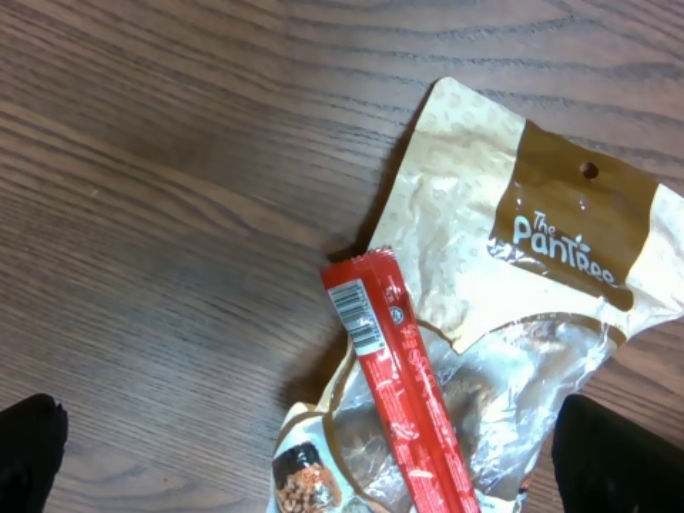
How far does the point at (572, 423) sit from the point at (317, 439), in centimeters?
14.8 centimeters.
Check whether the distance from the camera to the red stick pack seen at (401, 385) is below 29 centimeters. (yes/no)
Yes.
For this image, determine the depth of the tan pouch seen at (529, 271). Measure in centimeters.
20.1 centimeters.
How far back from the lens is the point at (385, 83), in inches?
7.9 inches.
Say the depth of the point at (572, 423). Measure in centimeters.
8.7 centimeters.
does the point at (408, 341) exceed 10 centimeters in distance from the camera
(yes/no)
Yes.
